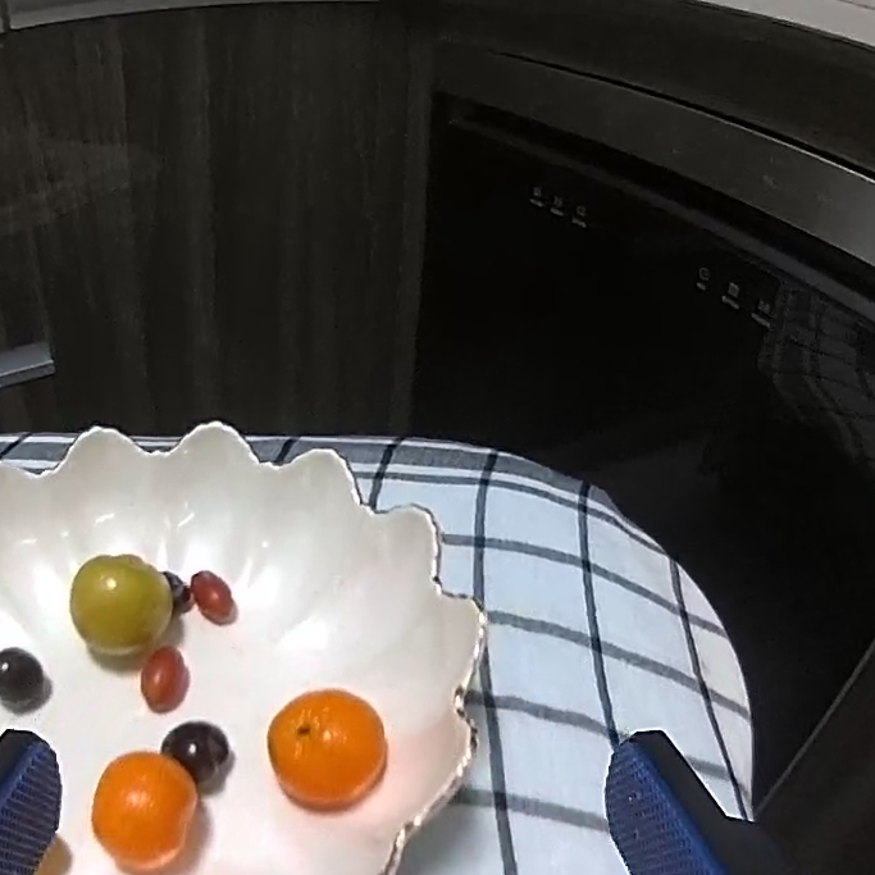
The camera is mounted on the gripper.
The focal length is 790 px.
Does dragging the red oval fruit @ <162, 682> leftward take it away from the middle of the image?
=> Yes.
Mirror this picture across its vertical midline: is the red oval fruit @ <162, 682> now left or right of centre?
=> Right.
